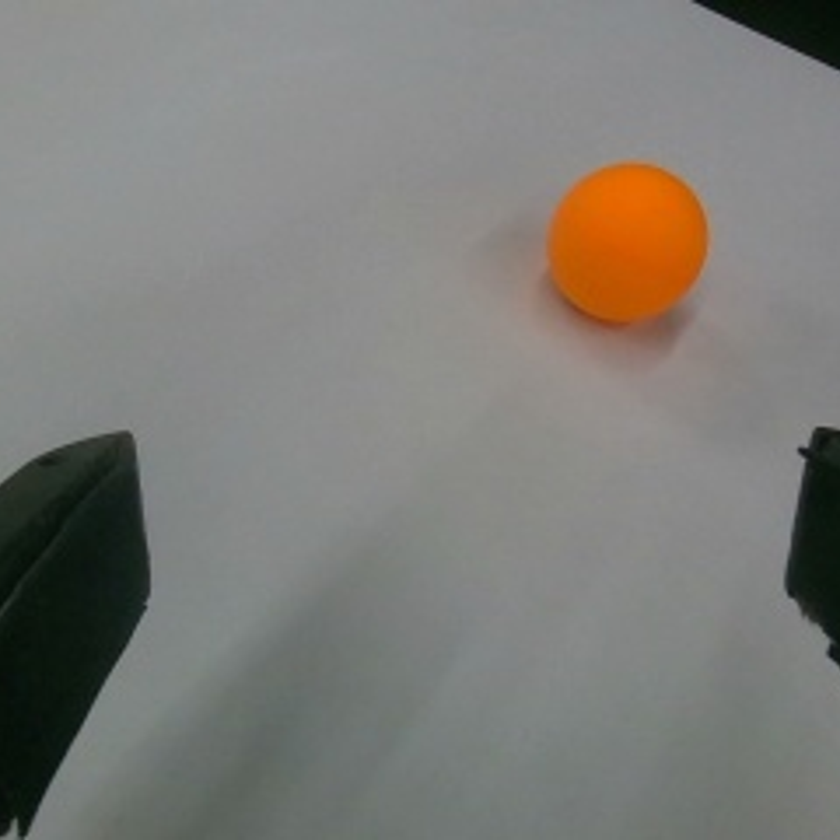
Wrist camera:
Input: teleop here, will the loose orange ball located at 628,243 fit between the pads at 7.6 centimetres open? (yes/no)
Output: Yes
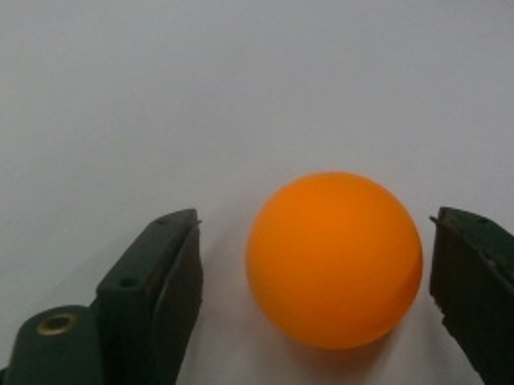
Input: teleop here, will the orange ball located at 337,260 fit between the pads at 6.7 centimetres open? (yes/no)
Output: Yes
